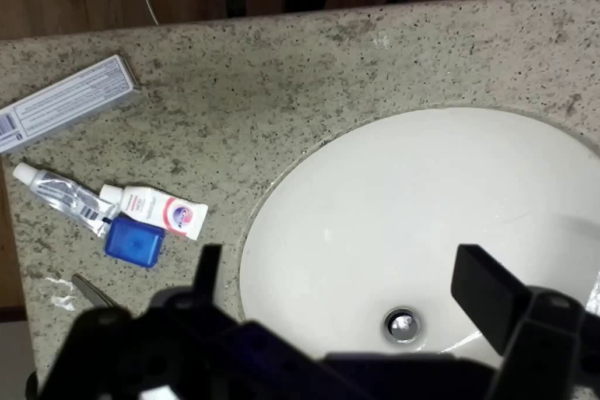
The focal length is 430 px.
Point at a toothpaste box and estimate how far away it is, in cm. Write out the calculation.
Pixel: (96, 88)
Opposite edges: (50, 86), (67, 125)
Apparent size = √((67 - 50)² + (125 - 86)²) = 43 px
True size ≈ 3.8 cm
Depth = focal length · true size / apparent size = 430 · 3.8 / 43 = 38.0 cm
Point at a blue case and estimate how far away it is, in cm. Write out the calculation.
Pixel: (134, 238)
Opposite edges: (108, 233), (159, 249)
Apparent size = √((159 - 108)² + (249 - 233)²) = 53 px
True size ≈ 5.1 cm
Depth = focal length · true size / apparent size = 430 · 5.1 / 53 = 41.4 cm
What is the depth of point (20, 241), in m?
0.43
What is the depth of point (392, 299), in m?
0.45
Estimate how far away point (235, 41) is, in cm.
39.8
